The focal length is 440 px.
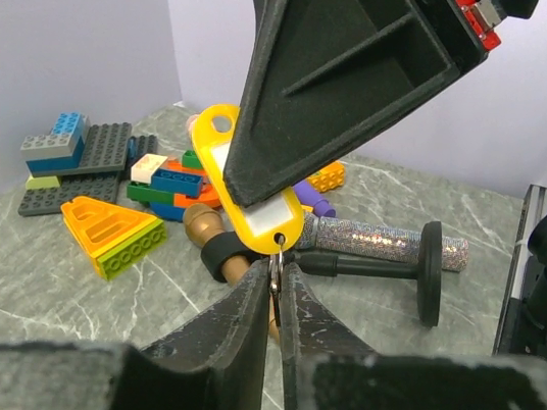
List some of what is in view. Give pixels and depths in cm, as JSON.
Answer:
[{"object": "glittery silver handle", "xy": [369, 240], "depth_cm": 53.8}]

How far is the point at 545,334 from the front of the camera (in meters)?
0.438

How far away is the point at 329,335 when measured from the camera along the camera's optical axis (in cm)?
8.4

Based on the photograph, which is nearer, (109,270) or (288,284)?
(288,284)

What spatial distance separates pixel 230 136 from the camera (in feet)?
0.451

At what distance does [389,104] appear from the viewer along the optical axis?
14.1 centimetres

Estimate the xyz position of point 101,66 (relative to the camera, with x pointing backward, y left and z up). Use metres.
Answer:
(-0.776, 0.295, 0.237)

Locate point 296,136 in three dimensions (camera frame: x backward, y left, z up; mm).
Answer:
(-132, -7, 20)

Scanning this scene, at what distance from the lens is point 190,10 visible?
84.5cm

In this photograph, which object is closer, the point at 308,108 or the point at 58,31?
the point at 308,108

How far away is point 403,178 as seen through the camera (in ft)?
2.322

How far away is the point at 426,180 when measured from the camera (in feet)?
2.309

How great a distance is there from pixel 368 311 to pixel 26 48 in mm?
603

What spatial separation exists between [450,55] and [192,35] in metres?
0.817

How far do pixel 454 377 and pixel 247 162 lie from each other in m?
0.101

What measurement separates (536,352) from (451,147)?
1.257ft

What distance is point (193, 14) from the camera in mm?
845

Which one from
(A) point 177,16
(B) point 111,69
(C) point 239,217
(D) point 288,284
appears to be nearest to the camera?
(D) point 288,284
